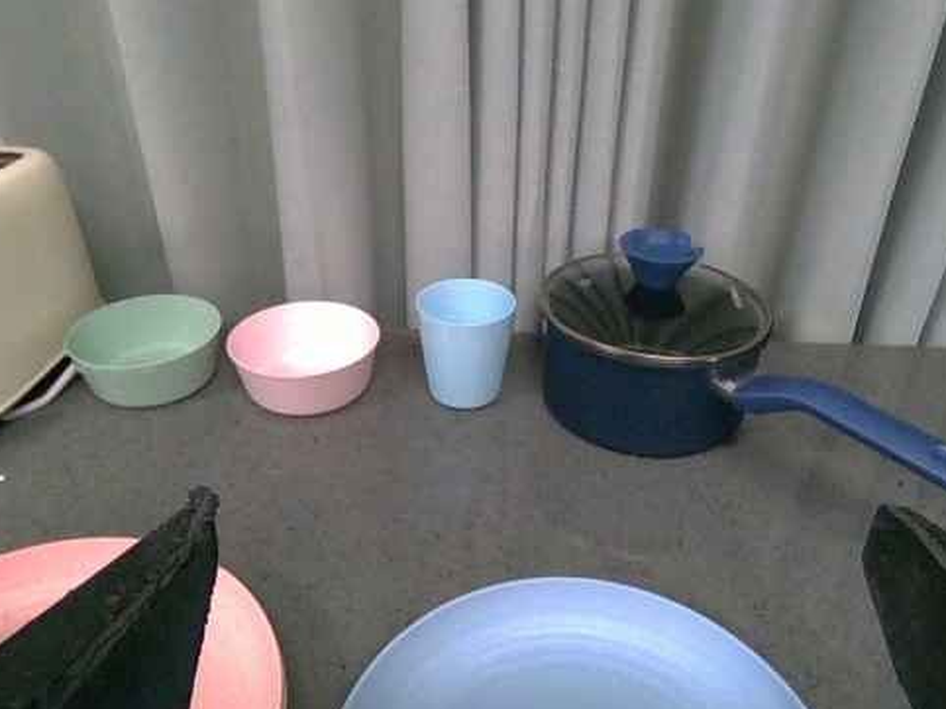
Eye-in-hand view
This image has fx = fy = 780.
pre-approach gripper alignment for the light blue plate at x=585, y=706 (inches; count left and down as positive):
-1.9, 10.7
pre-approach gripper alignment for the pink plate at x=244, y=656 (inches; use signs: + is left and down):
4.6, 9.6
distance camera to the light blue plate at x=585, y=706 (inches):
15.0
